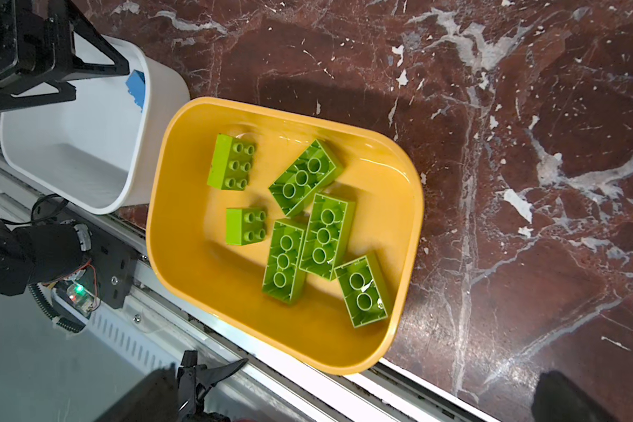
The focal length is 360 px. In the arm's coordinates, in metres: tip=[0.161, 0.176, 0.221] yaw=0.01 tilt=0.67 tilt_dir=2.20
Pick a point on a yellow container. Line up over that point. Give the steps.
Yellow container: pixel (210, 271)
Where the gripper would land: (457, 261)
Error right in the image: about -0.226 m
Error up in the image: about -0.018 m
Image right, in the arm's axes = (cos(yaw), sin(yaw)) = (cos(0.01), sin(0.01)) = (1.000, 0.010)
Image up, in the arm's axes = (-sin(yaw), cos(yaw)) = (-0.010, 1.000)
Move = error right * image right + error up * image up = -0.226 * (1.000, 0.010) + (-0.018) * (-0.010, 1.000) = (-0.226, -0.020) m
Goal = tip + move = (0.161, 0.176) + (-0.226, -0.020) = (-0.065, 0.156) m
Length of the move = sqrt((-0.226)^2 + (-0.020)^2) = 0.227 m
Lined up to begin with (within 0.02 m)? 0.227 >= 0.02, so no
